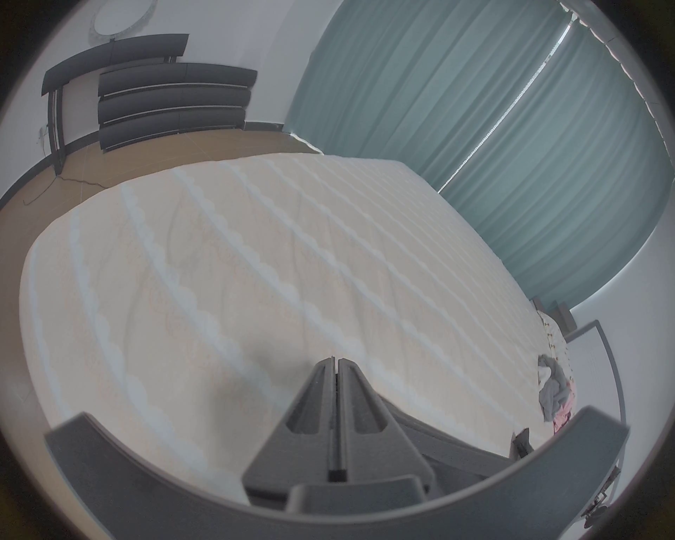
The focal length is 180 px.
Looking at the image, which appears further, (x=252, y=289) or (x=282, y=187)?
(x=282, y=187)

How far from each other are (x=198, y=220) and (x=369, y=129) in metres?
1.620

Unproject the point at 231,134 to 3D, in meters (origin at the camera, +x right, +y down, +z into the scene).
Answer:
(-0.933, -1.193, 1.243)

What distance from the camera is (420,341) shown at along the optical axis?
0.221 m

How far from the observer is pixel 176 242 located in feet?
0.481

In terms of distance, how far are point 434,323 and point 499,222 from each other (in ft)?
4.503

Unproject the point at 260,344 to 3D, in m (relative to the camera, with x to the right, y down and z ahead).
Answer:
(-0.064, 0.062, 0.139)

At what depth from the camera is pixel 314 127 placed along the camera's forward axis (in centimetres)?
153.2

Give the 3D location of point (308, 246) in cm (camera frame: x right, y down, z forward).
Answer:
(-3.6, -3.0, 23.2)

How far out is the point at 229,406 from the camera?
10.0 cm

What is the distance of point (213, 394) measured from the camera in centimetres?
10.0

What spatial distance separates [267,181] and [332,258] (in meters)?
0.171

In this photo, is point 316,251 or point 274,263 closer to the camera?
point 274,263

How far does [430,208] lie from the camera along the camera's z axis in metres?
0.644

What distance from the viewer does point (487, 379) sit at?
24.0 centimetres

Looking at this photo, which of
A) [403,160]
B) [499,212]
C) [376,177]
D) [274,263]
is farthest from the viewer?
[403,160]

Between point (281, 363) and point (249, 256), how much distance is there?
0.367ft

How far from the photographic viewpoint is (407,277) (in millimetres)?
290

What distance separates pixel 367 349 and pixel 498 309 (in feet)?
1.740

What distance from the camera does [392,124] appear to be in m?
1.160

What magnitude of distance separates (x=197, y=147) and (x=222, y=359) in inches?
60.89

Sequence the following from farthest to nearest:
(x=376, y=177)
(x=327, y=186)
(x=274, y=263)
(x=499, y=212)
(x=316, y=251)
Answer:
1. (x=499, y=212)
2. (x=376, y=177)
3. (x=327, y=186)
4. (x=316, y=251)
5. (x=274, y=263)

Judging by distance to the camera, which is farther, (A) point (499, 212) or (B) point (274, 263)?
(A) point (499, 212)
